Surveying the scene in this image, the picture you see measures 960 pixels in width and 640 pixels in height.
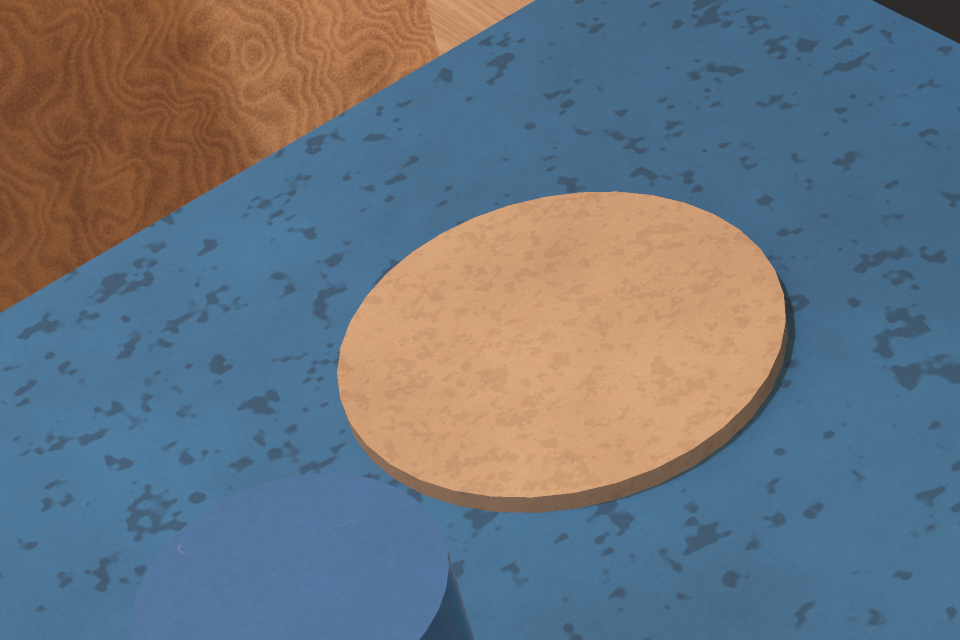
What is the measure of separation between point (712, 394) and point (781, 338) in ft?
0.06

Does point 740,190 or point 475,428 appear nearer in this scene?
point 475,428

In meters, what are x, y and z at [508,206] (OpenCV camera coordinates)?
(0.006, -0.023, 0.497)

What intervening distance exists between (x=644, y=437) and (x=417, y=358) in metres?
0.05

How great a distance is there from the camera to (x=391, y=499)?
0.23 m

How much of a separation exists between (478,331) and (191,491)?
6.4cm

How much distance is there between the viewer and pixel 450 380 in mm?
460

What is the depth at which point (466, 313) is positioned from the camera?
474 mm

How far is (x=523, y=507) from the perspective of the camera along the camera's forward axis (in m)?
0.43

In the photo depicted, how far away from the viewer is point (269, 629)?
21.8 cm

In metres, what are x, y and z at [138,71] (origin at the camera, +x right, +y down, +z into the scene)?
(-0.103, -0.075, 0.728)

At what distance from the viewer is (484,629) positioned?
415 millimetres

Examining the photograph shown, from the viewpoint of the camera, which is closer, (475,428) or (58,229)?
(475,428)

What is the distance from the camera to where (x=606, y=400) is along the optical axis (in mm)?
447

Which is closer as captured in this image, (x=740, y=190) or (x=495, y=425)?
(x=495, y=425)

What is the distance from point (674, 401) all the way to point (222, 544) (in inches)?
8.80

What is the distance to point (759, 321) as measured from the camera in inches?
17.91
